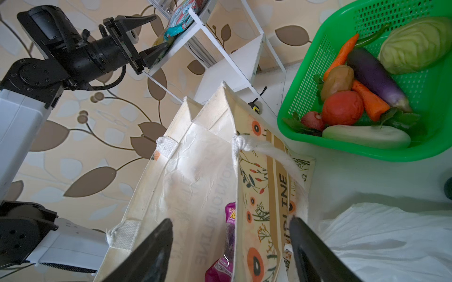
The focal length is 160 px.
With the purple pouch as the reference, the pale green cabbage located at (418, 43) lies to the right in the picture.
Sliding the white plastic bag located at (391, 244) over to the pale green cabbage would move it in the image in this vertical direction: up.
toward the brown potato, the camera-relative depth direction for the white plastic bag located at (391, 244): farther
